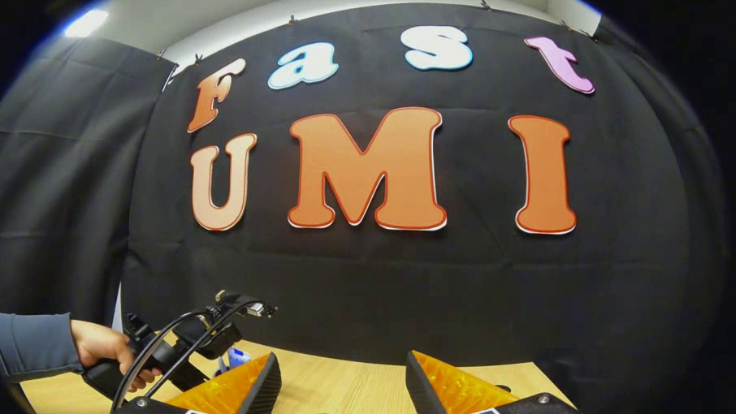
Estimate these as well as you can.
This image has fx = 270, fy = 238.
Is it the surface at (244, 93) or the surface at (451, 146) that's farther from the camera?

The surface at (244, 93).

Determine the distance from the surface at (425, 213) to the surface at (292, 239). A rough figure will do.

I get 295 mm.

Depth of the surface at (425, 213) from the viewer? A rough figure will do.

497 mm from the camera.

